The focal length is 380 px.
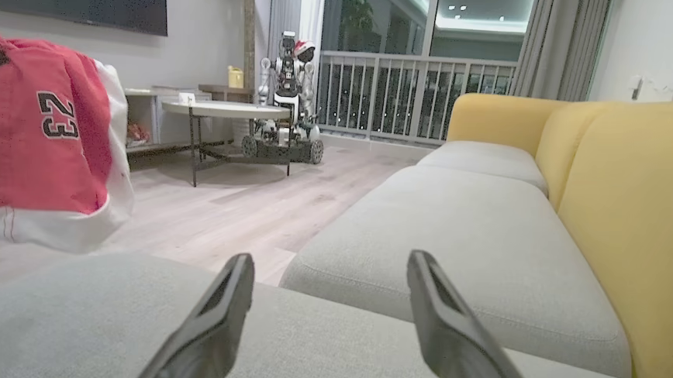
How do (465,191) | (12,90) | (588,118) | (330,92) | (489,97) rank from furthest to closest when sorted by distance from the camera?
(330,92) → (489,97) → (588,118) → (465,191) → (12,90)

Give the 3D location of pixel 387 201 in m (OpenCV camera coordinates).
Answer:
(0.129, 0.034, 0.983)

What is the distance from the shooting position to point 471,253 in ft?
2.278

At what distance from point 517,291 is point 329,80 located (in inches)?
162.87

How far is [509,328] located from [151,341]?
47.9cm

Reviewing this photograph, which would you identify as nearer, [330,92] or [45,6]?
[45,6]

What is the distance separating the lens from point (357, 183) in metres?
2.796

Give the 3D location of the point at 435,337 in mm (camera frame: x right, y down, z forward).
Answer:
(21, 32, 80)

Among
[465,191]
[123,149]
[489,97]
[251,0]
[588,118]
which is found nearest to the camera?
[123,149]

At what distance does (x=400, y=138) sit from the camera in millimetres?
4262

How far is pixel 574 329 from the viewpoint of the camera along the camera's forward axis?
0.539m

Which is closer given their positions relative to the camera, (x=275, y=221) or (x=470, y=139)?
(x=275, y=221)

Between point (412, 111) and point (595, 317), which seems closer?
point (595, 317)

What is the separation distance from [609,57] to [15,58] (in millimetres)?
3347

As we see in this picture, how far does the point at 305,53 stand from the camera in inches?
142.32

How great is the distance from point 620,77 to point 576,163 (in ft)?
4.605

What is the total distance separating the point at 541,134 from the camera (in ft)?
8.517

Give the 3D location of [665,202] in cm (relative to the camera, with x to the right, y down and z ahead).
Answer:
(52.8, 2.1, 61.6)

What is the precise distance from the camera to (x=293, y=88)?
313.0cm

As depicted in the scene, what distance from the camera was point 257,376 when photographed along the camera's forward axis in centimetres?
32.0

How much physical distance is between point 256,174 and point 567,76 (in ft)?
8.941

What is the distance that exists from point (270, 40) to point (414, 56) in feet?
4.753

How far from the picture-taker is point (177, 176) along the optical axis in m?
2.502
